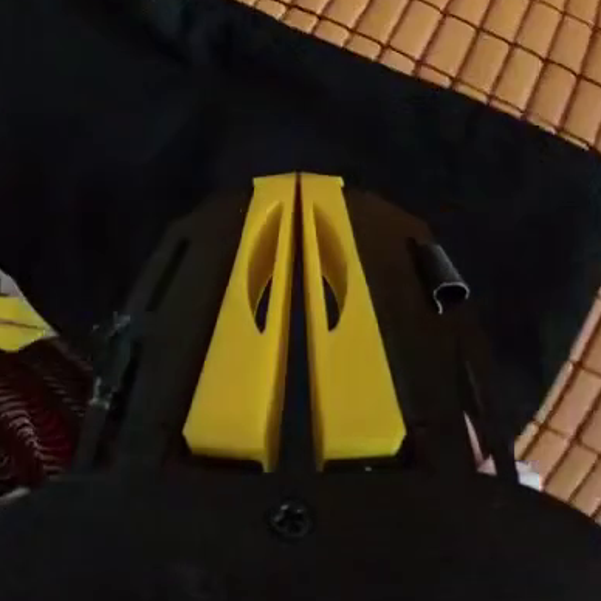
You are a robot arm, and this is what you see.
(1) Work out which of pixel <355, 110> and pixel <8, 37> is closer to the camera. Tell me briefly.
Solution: Of pixel <355, 110> and pixel <8, 37>, the shallower in depth is pixel <355, 110>.
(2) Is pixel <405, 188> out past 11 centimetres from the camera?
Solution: Yes.
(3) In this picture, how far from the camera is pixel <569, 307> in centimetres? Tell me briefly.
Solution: The distance between the lens and pixel <569, 307> is 23.5 centimetres.
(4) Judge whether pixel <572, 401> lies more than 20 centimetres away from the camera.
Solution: Yes.
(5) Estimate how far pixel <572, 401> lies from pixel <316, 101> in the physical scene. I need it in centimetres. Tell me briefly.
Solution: A straight line from pixel <316, 101> to pixel <572, 401> would be 24.8 centimetres long.
